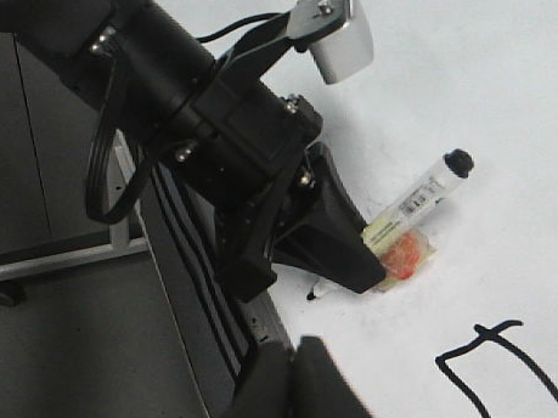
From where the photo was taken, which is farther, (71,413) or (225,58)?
(71,413)

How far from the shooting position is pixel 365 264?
31.0cm

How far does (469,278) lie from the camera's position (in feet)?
1.013

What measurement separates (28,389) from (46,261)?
268 mm

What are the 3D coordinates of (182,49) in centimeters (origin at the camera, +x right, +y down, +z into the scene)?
(-4.1, -6.9, 26.2)

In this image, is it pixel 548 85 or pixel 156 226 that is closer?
pixel 548 85

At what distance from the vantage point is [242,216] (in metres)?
0.265

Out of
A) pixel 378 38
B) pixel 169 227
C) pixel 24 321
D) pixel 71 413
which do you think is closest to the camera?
pixel 378 38

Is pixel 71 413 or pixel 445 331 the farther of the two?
pixel 71 413

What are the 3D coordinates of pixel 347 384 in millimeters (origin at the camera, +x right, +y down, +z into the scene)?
(11, 28, 95)

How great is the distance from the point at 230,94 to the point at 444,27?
169mm

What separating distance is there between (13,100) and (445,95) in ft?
3.710

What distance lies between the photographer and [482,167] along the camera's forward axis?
0.324m

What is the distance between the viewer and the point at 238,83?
0.269 meters

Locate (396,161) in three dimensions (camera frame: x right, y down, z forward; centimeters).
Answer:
(7.1, -2.9, 35.5)

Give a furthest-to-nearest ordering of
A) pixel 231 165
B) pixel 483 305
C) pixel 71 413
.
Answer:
pixel 71 413
pixel 483 305
pixel 231 165

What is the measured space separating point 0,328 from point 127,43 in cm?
124.9

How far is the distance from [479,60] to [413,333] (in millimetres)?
162

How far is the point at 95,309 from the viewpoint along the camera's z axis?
1.315m

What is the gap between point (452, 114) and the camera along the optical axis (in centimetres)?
34.4

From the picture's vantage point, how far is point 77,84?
0.262 m

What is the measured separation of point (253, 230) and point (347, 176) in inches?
5.40

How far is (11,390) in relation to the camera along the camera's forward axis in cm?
124.9
